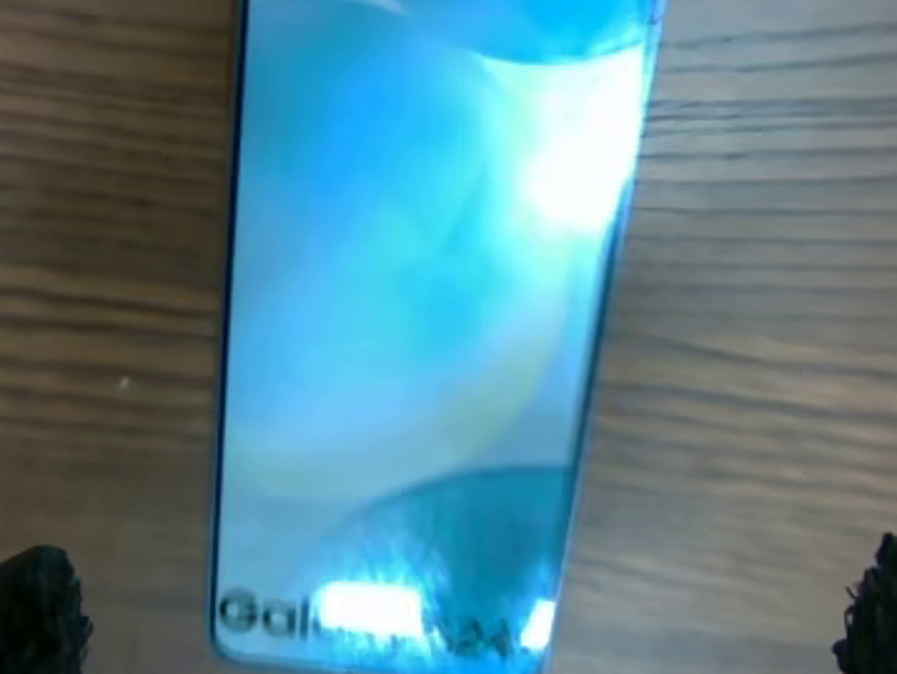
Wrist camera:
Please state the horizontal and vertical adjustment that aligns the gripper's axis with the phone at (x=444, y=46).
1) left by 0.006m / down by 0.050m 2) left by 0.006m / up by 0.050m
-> 2
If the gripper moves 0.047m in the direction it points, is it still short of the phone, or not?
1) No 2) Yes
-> 2
